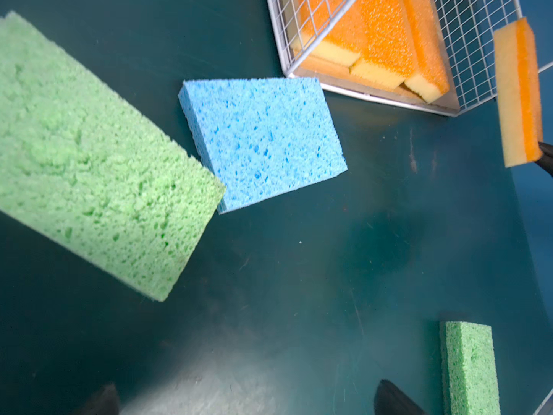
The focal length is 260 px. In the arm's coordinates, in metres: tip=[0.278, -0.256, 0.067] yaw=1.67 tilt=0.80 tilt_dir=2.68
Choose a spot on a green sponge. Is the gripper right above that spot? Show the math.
Green sponge: at (51, 151)
Where the gripper would land: (194, 358)
Gap right in the image: about -0.072 m
Gap up in the image: about 0.088 m
Image right, in the arm's axes = (cos(yaw), sin(yaw)) = (cos(1.67), sin(1.67)) = (-0.099, 0.995)
Image up, in the arm's axes = (-sin(yaw), cos(yaw)) = (-0.995, -0.099)
Move = gap right * image right + gap up * image up = -0.072 * (-0.099, 0.995) + 0.088 * (-0.995, -0.099) = (-0.080, -0.080) m
Goal = tip + move = (0.278, -0.256) + (-0.080, -0.080) = (0.198, -0.336) m
Distance to move = sqrt((-0.080)^2 + (-0.080)^2) = 0.113 m
Lined up (within 0.02 m)? 0.113 >= 0.02, so no
